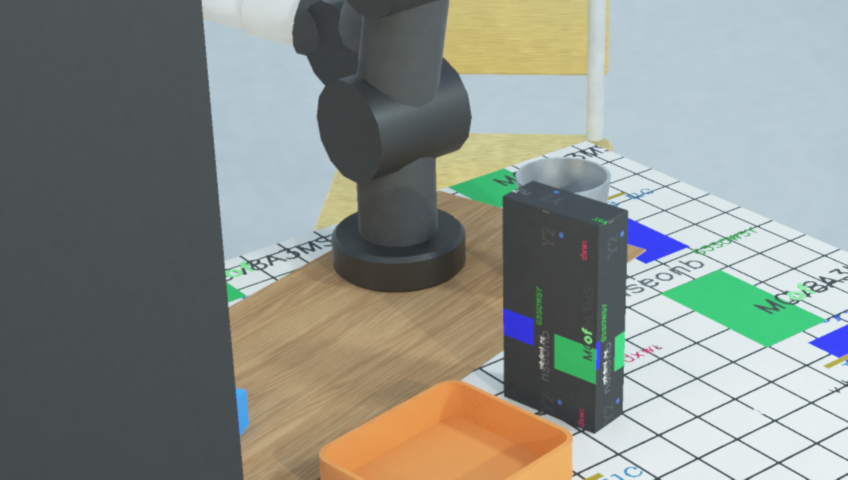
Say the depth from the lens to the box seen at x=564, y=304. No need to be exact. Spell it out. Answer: one hundred twenty-four centimetres
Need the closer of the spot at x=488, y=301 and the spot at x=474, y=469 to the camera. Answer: the spot at x=474, y=469
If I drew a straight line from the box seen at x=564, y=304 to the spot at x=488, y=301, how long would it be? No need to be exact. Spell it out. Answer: twenty-three centimetres
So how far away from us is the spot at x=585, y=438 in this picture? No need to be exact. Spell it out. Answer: one hundred twenty-seven centimetres
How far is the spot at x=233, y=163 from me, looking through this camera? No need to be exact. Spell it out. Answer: three hundred eighty-eight centimetres
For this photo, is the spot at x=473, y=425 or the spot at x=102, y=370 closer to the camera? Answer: the spot at x=102, y=370
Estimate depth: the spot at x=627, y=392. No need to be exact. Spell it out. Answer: one hundred thirty-two centimetres
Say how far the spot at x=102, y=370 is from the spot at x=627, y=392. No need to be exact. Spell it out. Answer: fifty-one centimetres
